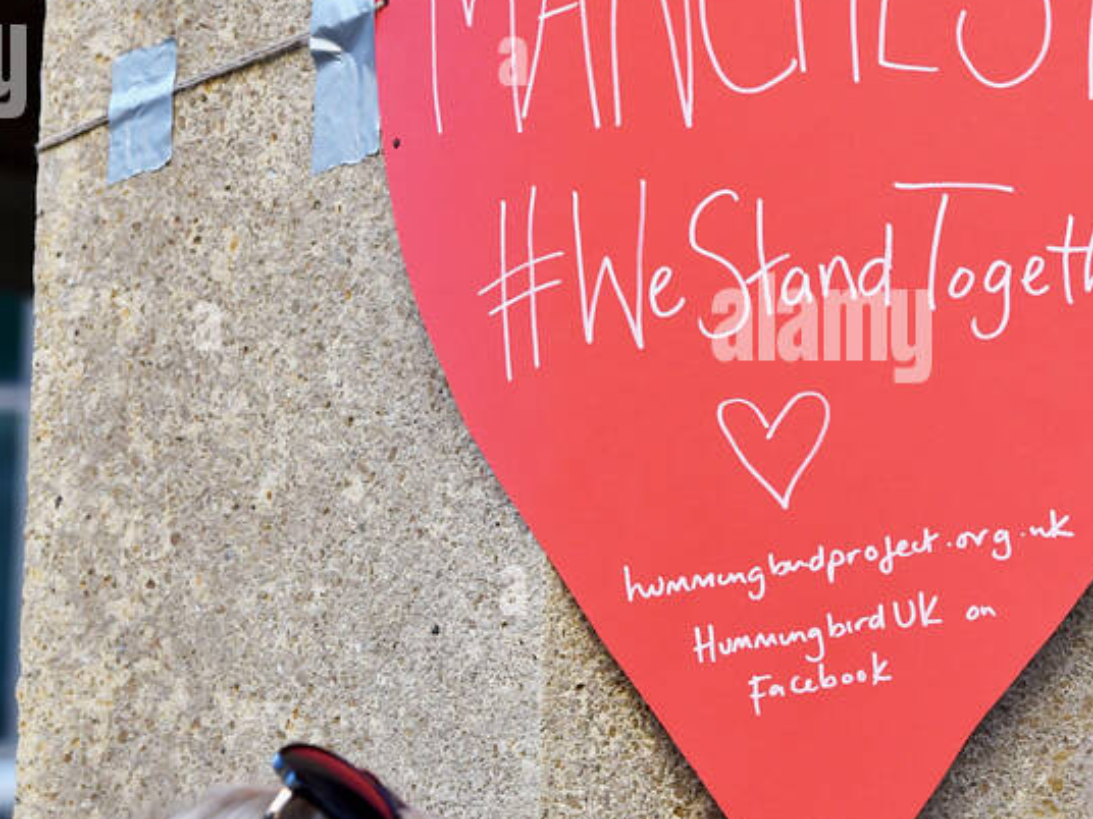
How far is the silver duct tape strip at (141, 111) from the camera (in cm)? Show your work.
Edge pixels: (144, 47), (137, 175)
Actual span ≈ 13.8 cm
Span in pixels = √((144 − 137)² + (175 − 47)²) = 128 px
Focal length ≈ 3250 px
Distance = focal length × actual span / span in pixels = 3250 × 13.8 / 128 = 350.4 cm
